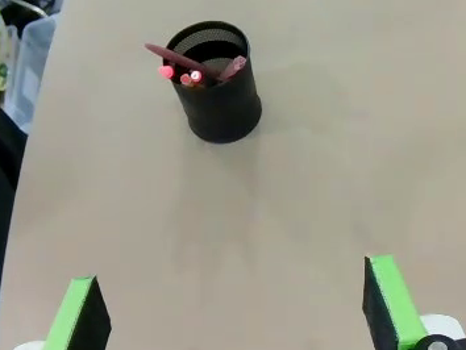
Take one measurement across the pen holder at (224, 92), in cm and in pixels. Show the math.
True size ≈ 12.5 cm
Edge pixels: (202, 22), (227, 142)
Size in pixels = √((227 − 202)² + (142 − 22)²) = 123 px
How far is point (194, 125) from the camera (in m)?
0.493
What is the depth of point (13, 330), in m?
0.442
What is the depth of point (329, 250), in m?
0.430
